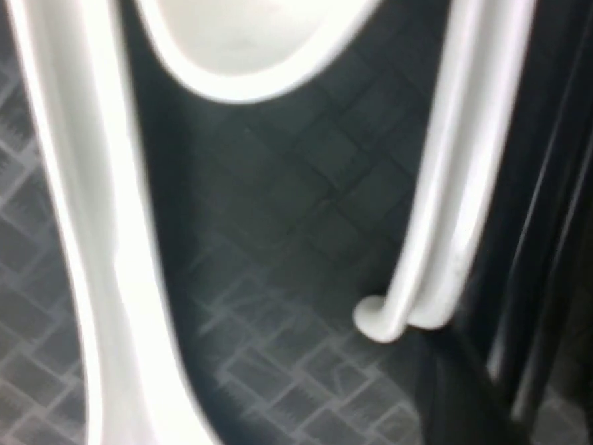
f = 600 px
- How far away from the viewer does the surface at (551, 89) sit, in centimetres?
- approx. 9.8 cm
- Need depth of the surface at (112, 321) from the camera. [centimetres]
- approx. 10.5 cm
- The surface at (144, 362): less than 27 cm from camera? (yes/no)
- yes
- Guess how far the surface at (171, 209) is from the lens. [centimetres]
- approx. 10.7 cm
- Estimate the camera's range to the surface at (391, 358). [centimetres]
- approx. 12.3 cm
